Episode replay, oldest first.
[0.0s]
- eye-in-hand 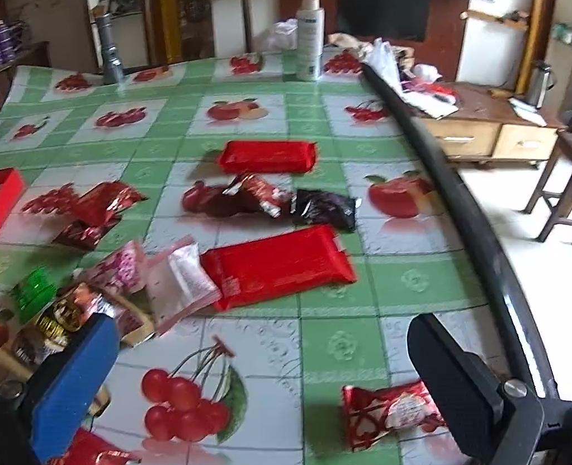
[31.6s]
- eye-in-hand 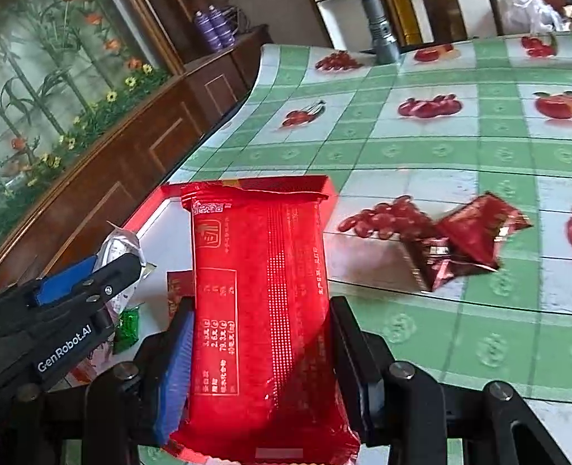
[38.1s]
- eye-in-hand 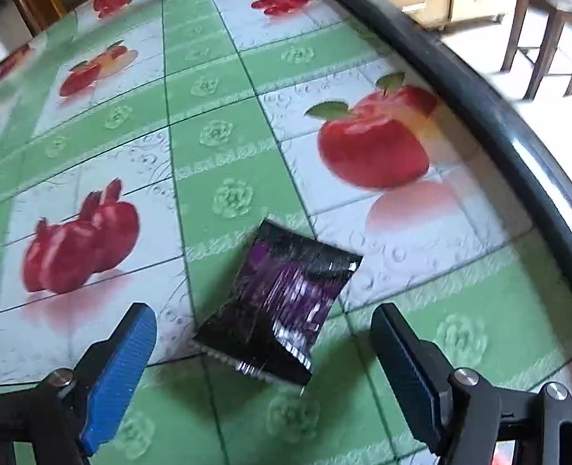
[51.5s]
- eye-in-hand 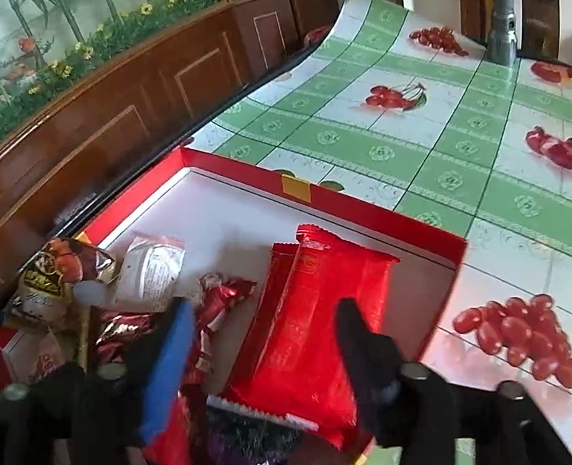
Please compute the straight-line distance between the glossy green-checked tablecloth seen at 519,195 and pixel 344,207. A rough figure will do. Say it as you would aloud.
one hundred forty-eight millimetres
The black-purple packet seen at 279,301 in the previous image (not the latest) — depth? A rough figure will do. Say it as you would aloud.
one hundred eighteen millimetres
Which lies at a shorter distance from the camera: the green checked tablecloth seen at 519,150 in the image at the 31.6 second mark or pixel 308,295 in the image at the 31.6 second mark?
pixel 308,295 in the image at the 31.6 second mark
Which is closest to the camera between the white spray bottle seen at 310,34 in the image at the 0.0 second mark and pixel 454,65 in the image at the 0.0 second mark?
the white spray bottle seen at 310,34 in the image at the 0.0 second mark
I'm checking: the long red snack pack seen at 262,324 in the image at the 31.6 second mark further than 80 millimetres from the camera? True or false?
true
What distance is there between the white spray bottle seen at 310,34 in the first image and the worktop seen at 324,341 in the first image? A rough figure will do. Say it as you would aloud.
four hundred ninety-one millimetres
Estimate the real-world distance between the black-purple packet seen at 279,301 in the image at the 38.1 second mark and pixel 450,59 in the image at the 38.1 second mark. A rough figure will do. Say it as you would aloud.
one hundred eighty-eight millimetres
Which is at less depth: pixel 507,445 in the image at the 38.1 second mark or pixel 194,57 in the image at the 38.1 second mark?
pixel 507,445 in the image at the 38.1 second mark
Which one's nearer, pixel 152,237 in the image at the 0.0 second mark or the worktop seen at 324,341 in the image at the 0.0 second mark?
the worktop seen at 324,341 in the image at the 0.0 second mark
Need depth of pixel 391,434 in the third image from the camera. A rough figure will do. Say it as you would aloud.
one hundred three millimetres
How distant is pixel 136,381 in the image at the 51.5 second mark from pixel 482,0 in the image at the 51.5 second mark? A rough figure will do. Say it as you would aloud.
one thousand four hundred forty millimetres
